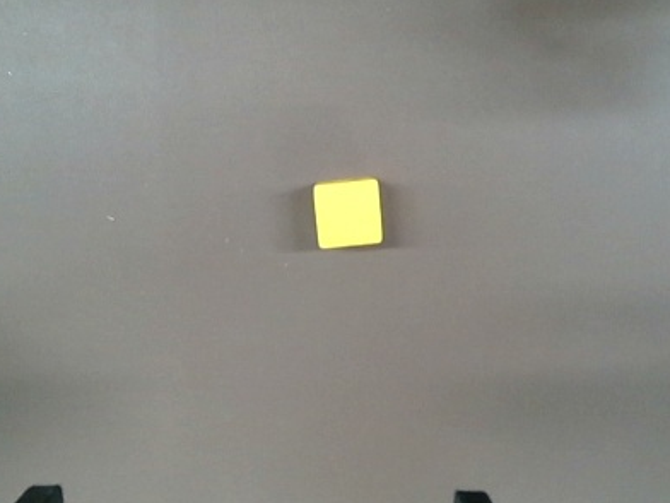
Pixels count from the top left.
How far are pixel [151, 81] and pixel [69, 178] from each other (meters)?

0.109 meters

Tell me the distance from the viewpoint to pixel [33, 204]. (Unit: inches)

22.0 inches

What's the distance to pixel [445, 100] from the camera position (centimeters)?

54.4 centimeters

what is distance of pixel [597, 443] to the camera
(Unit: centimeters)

59.3 centimeters

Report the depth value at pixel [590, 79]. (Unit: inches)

21.3 inches

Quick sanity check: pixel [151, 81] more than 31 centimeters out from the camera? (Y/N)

Y

